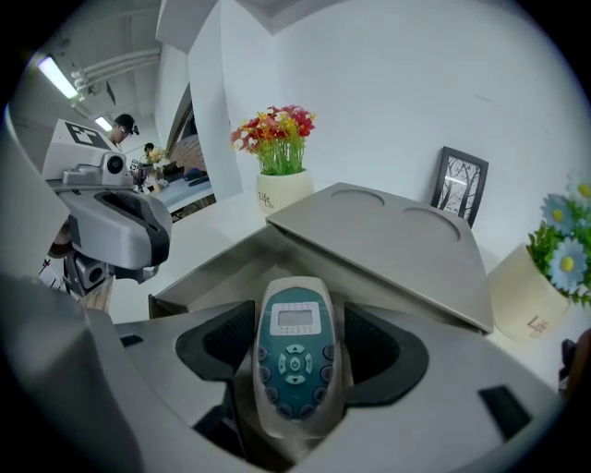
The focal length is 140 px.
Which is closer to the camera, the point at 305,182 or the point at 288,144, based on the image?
the point at 288,144

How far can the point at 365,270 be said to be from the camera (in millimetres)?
102

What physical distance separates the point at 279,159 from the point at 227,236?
0.166 m

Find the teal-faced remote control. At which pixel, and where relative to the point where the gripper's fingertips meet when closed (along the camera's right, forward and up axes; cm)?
[294, 356], offset (0.5, -4.1, -1.7)

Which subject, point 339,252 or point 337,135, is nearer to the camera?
point 339,252

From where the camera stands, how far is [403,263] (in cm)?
9.8

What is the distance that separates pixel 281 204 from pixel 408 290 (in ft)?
0.731

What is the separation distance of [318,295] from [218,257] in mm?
109

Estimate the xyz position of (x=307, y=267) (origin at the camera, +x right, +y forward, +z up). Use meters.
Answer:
(0.013, 0.159, -0.037)

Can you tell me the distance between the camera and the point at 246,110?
1.056ft

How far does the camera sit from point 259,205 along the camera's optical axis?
29.5cm

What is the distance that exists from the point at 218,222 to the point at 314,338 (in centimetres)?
29.6

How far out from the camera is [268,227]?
0.553ft

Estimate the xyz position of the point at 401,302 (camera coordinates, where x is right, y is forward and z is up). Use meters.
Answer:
(0.084, 0.091, -0.054)

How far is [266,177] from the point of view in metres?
0.241

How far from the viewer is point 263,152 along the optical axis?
0.697 ft

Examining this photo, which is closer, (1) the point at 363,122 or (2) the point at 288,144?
(2) the point at 288,144

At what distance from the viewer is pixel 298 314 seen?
0.281 ft
